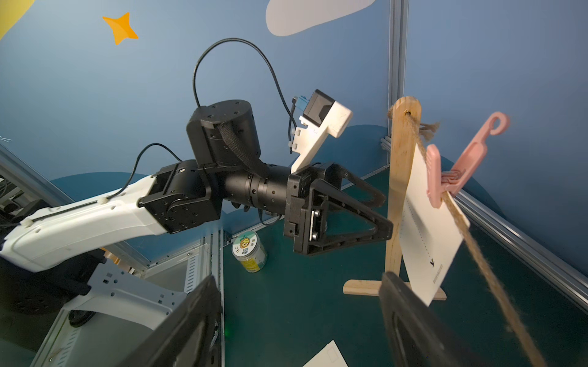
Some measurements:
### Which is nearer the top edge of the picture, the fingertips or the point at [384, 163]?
the point at [384, 163]

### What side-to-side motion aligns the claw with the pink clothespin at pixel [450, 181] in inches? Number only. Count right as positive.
+4.7

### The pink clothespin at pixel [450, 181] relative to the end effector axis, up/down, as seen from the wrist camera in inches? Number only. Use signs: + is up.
+0.4

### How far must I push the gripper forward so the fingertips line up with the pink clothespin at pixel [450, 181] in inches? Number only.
3.1

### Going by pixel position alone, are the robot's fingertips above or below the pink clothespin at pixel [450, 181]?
below

